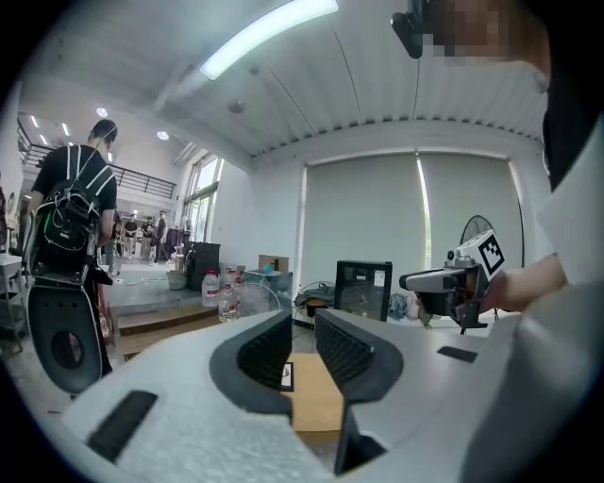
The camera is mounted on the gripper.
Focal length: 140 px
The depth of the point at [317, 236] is 7.0 feet.
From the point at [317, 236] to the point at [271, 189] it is 3.9 feet.
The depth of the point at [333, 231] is 6.7 feet.
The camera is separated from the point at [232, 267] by 8.1 feet.
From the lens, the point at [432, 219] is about 4.7 feet away.
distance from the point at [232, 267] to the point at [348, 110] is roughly 10.2 feet
